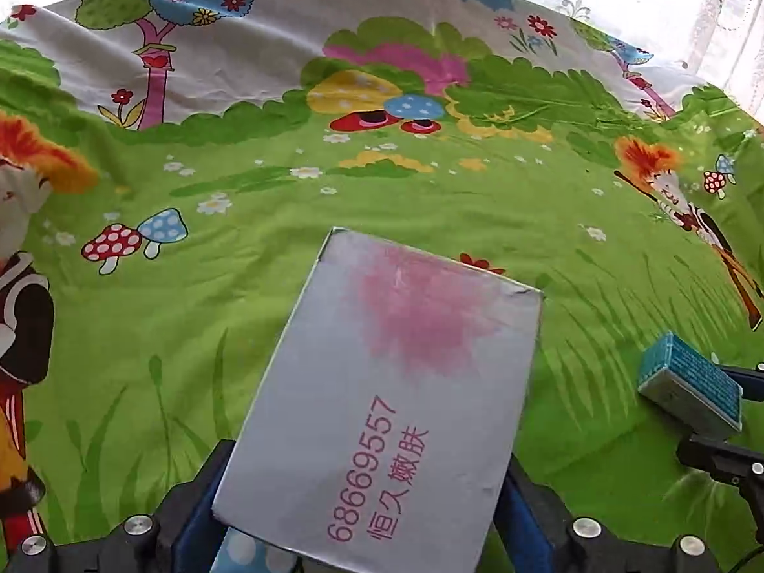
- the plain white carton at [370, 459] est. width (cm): 6.2
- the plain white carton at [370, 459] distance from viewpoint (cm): 8.8
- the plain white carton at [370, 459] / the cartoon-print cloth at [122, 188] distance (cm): 23.2
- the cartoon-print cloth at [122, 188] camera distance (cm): 20.9
